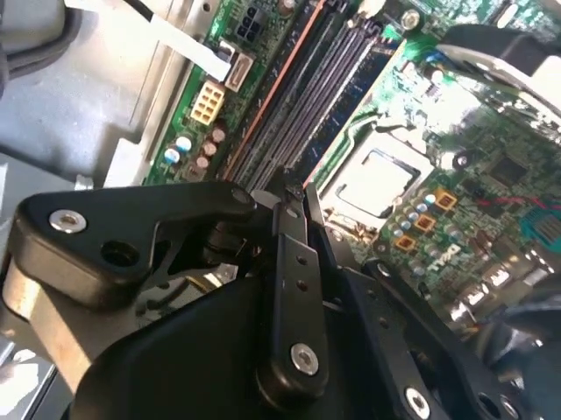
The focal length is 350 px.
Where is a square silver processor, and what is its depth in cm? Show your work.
Position in the image: (380, 175)
Edges: (344, 215), (407, 145)
Size in the image = √((407 − 344)² + (215 − 145)²) = 94 px
Actual size ≈ 5.5 cm
Depth = focal length × actual size / size in the image = 350 × 5.5 / 94 = 20.5 cm
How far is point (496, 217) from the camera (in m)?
0.23
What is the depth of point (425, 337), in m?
0.09
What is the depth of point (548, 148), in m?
0.20
